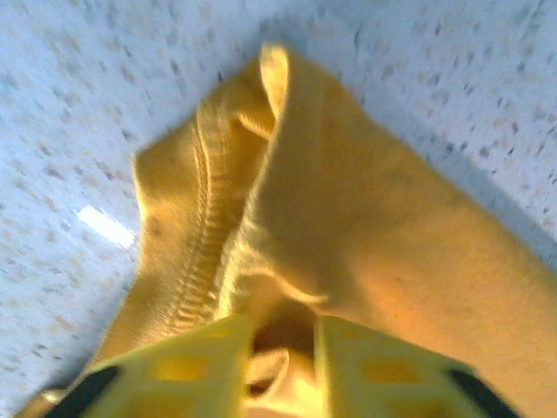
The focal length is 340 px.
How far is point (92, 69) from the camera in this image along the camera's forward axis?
0.300 ft

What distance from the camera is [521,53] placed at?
0.325 ft

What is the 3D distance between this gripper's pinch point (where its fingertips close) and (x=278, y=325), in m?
0.005

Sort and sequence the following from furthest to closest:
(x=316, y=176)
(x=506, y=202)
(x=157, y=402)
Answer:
(x=506, y=202), (x=316, y=176), (x=157, y=402)

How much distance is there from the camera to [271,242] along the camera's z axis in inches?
3.29

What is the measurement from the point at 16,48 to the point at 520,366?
194 millimetres

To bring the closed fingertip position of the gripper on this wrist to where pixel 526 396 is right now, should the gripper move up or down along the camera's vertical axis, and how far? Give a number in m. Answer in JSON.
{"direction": "down", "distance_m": 0.042}

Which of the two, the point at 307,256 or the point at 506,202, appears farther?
the point at 506,202

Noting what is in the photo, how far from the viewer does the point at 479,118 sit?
10.5cm

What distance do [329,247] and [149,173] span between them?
5.5 cm

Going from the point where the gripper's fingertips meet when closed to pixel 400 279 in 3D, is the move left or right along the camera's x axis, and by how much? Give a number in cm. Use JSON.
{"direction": "right", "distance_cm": 3.7}

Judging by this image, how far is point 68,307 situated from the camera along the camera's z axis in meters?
0.12

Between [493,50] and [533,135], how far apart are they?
0.03 metres

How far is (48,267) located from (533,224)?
0.559ft

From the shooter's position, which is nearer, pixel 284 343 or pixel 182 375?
pixel 182 375

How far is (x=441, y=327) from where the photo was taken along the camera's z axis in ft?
0.38

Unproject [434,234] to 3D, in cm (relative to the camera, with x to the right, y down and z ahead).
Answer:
(4.8, 0.8, 10.4)

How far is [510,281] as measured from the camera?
0.11 metres

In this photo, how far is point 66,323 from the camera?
121 millimetres

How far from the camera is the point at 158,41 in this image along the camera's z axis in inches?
3.56

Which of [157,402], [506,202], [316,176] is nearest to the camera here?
[157,402]

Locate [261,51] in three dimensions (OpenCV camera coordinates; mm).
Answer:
(-5, -42, 91)

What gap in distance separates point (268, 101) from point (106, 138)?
0.05 m

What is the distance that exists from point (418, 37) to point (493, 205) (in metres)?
0.06

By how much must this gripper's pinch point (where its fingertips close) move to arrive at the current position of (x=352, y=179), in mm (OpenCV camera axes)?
(19, -42, 2)

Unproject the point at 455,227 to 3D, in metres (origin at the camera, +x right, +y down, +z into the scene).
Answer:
(0.055, 0.006, 0.105)

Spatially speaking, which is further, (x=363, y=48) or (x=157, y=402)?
(x=363, y=48)
